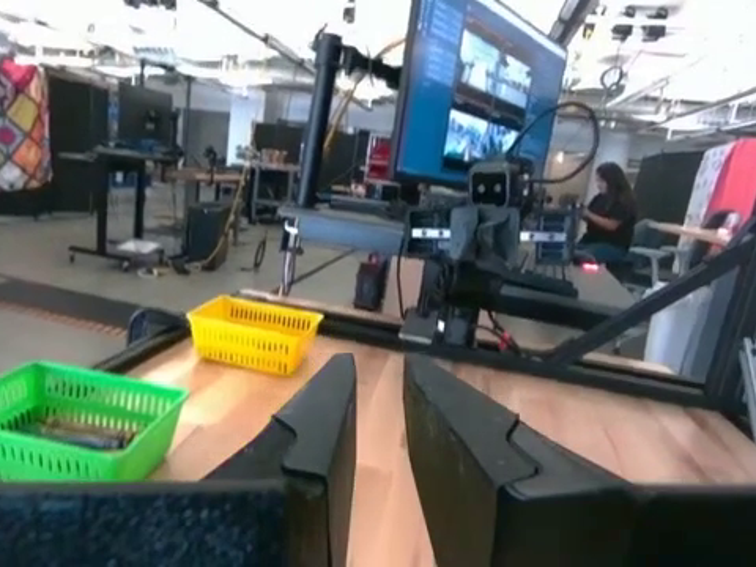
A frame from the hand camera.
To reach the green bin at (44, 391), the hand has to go left.
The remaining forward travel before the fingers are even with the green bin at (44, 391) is 11.3 in.
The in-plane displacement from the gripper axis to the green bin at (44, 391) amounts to 10.4 in left and 7.1 in down.
